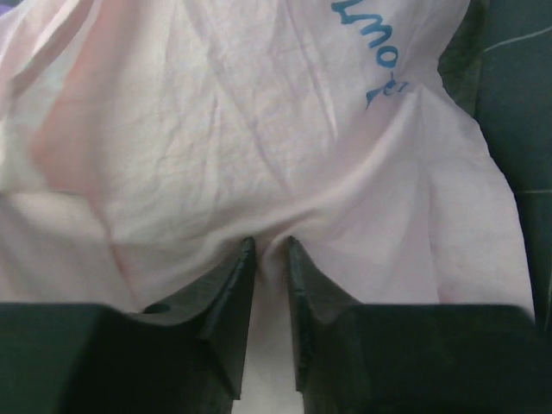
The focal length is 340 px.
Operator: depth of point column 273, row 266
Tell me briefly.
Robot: The depth is 14.3cm.
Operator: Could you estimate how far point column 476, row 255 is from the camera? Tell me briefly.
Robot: Roughly 16.3cm.
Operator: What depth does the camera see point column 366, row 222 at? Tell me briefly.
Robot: Point column 366, row 222 sits about 14.7cm away.
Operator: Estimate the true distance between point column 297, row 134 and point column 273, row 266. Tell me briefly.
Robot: Somewhere around 5.7cm.
